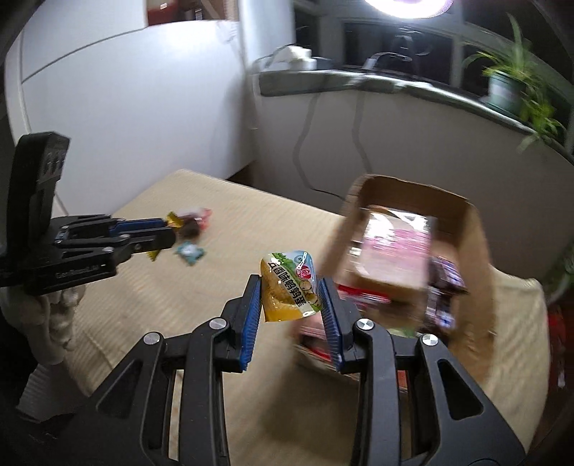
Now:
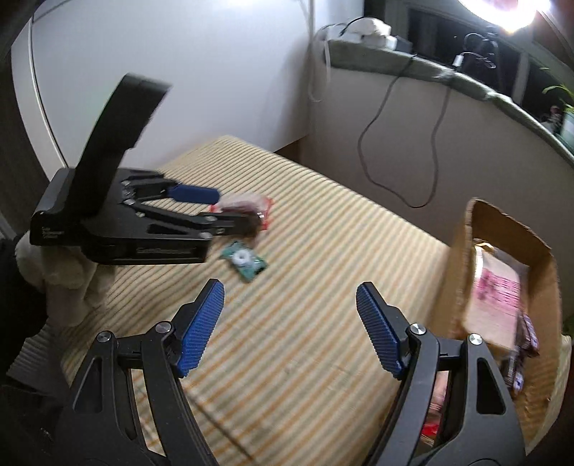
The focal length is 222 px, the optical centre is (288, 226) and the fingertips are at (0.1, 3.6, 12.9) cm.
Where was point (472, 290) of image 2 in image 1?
[364, 244]
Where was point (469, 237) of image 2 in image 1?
[354, 204]
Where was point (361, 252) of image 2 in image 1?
[277, 235]
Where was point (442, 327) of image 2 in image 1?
[337, 279]
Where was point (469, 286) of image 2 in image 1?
[360, 241]
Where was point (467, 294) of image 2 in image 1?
[360, 248]
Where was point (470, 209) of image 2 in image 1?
[358, 184]
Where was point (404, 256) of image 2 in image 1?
[311, 232]
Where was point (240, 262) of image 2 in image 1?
[187, 253]
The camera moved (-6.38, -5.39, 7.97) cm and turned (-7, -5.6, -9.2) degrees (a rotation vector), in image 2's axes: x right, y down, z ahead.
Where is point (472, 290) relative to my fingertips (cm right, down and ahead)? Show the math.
In image 1: (364, 244)
Lens distortion: too large to triangulate
Estimated depth ≈ 14.8 cm
Right of the camera ≈ 17.5 cm
Down from the camera ≈ 6.1 cm
Offset = (right, down, depth) - fingertips = (17.5, 6.1, 14.8) - (0.1, 3.6, 12.9) = (17.4, 2.5, 1.9) cm
Between the fingers? no
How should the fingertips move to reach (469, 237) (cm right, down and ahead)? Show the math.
In image 1: (354, 204)
Lens distortion: too large to triangulate
Estimated depth ≈ 15.6 cm
Right of the camera ≈ 17.0 cm
Down from the camera ≈ 1.1 cm
Offset = (right, down, depth) - fingertips = (17.0, 1.1, 15.6) - (0.1, 3.6, 12.9) = (16.9, -2.5, 2.7) cm
Between the fingers? no
